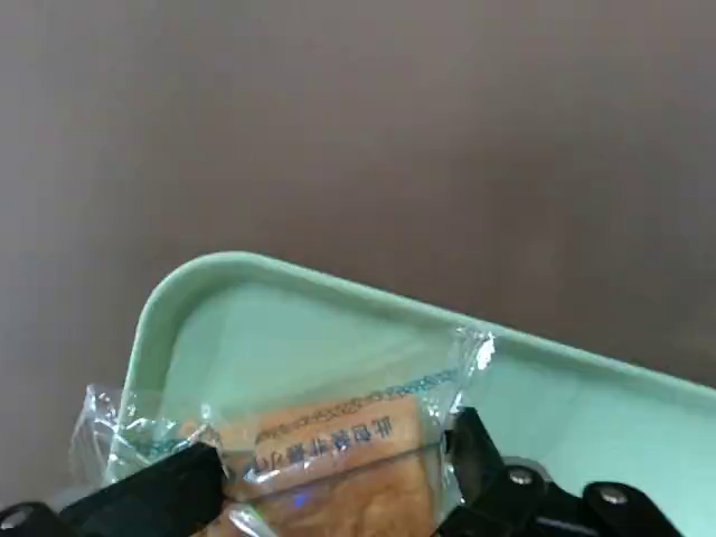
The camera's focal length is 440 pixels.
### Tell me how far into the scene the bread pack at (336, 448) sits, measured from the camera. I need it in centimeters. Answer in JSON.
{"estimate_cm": 13}

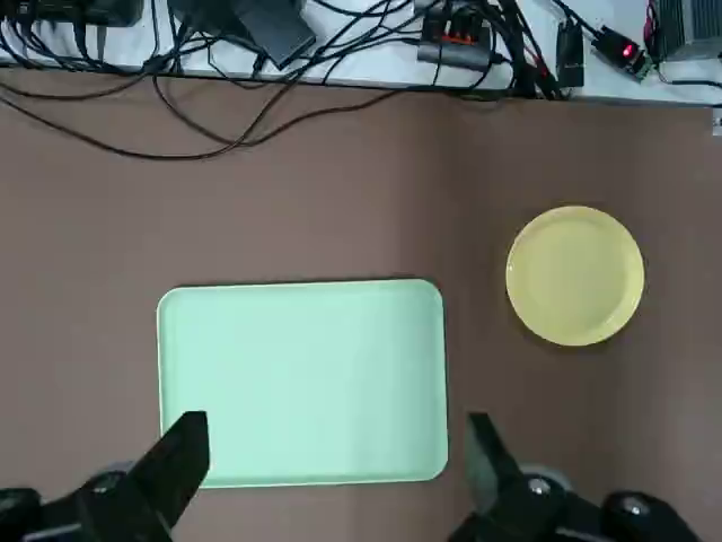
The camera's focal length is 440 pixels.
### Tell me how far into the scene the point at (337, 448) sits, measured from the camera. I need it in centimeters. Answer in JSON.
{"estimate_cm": 59}

